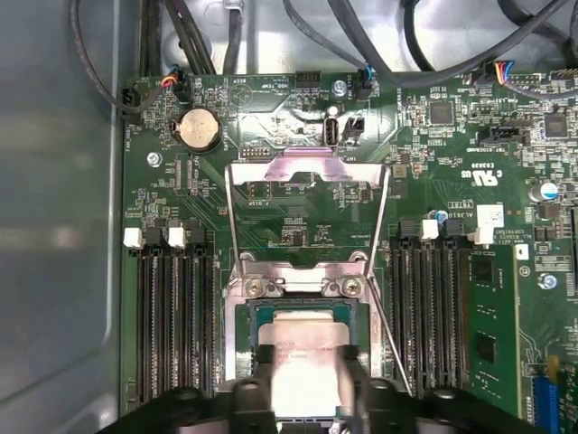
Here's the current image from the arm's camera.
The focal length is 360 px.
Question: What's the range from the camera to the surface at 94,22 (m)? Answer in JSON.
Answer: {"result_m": 0.160}

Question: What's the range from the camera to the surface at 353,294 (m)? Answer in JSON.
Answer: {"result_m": 0.170}

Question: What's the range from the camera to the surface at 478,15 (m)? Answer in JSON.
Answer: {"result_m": 0.198}

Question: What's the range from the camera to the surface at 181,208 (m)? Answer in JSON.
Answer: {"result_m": 0.180}

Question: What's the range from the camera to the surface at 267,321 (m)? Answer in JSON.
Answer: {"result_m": 0.166}

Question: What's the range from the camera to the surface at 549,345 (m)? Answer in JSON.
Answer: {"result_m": 0.172}

